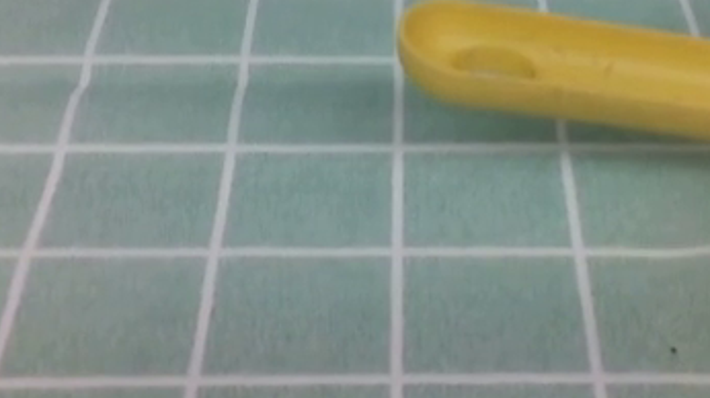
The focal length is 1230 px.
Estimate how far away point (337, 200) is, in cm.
36.9
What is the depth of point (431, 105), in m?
0.404
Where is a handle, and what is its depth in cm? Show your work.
Pixel: (499, 58)
Opposite edges: (603, 123), (617, 25)
Span in the image = √((617 - 603)² + (123 - 25)²) = 99 px
Actual span ≈ 2.7 cm
Depth = focal length · actual span / span in the image = 1230 · 2.7 / 99 = 33.5 cm
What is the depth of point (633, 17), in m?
0.442
